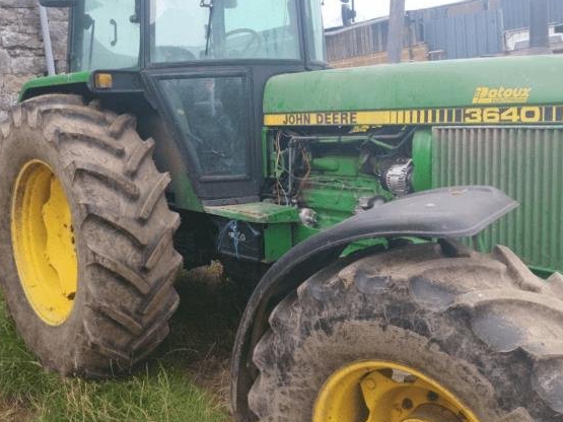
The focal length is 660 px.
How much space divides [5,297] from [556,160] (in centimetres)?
284

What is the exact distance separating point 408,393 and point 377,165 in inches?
46.3

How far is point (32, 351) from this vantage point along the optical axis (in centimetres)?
330

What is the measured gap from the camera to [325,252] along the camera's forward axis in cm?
218

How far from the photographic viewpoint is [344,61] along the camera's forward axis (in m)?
20.3

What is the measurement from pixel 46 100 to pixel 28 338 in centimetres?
120

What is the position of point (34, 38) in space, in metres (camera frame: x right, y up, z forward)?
(-2.35, 1.65, 6.15)

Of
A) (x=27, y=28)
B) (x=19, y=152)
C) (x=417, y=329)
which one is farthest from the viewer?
(x=27, y=28)

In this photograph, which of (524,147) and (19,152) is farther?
(19,152)

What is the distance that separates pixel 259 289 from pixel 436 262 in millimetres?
642

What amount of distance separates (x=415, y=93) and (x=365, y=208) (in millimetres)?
527

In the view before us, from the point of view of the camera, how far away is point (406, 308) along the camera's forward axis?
1.78 m

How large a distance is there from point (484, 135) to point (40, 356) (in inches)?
89.7

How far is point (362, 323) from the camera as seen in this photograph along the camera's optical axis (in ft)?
6.09

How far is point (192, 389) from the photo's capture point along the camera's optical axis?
3023 mm

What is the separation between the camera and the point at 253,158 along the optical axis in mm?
3306

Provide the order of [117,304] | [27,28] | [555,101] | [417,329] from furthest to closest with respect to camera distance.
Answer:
[27,28], [117,304], [555,101], [417,329]

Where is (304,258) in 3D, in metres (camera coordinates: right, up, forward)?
(0.07, -0.15, 2.10)

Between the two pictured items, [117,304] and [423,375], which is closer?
[423,375]

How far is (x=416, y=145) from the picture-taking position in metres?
2.68

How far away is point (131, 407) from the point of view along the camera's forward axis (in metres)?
2.82

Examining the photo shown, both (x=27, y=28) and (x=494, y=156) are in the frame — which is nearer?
(x=494, y=156)

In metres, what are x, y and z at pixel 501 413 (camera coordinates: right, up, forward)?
(0.52, -0.48, 1.63)
